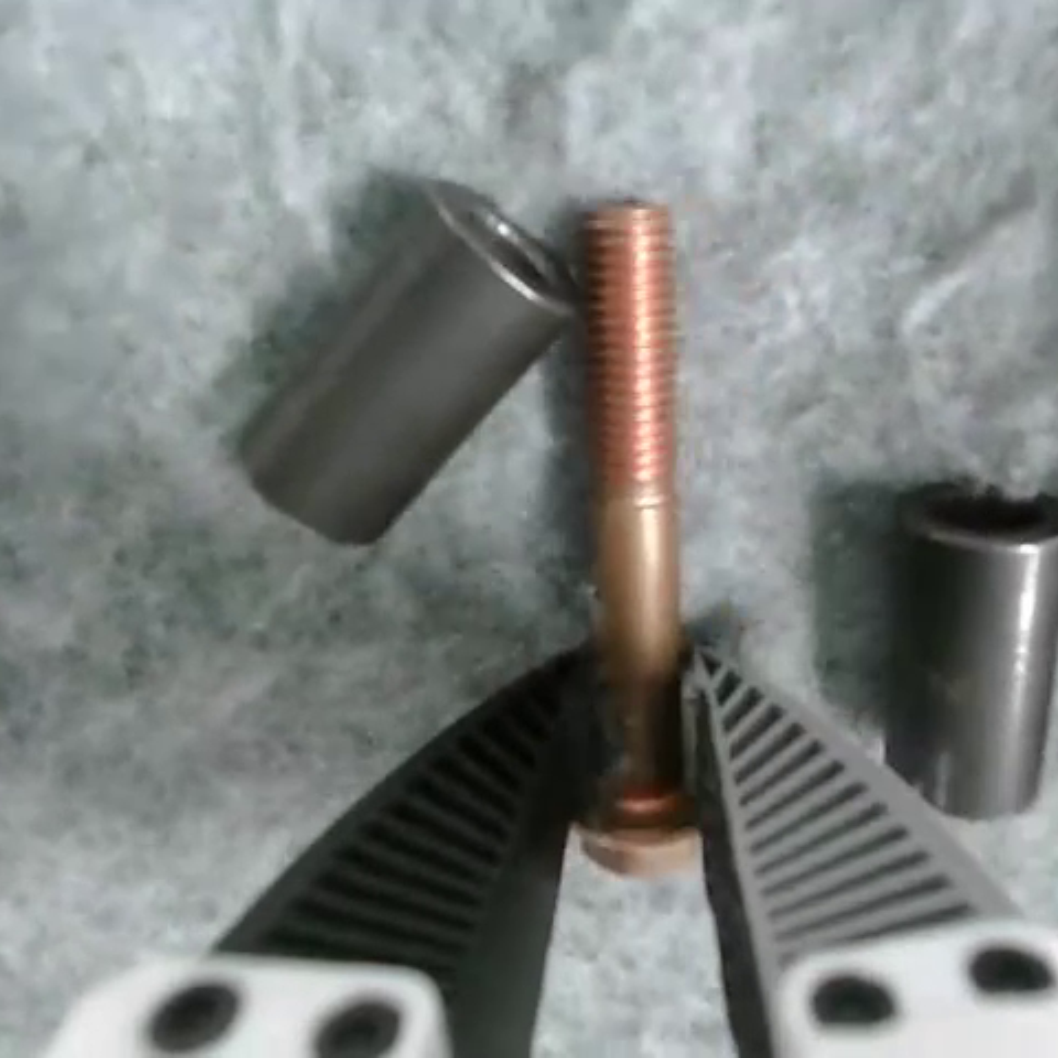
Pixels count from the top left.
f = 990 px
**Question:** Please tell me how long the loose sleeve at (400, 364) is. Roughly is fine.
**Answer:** 4 cm

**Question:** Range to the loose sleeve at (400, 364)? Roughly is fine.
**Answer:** 9 cm

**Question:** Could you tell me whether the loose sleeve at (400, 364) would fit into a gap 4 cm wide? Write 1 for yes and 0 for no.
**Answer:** 1

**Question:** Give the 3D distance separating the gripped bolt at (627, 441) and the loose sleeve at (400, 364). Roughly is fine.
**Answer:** 2 cm

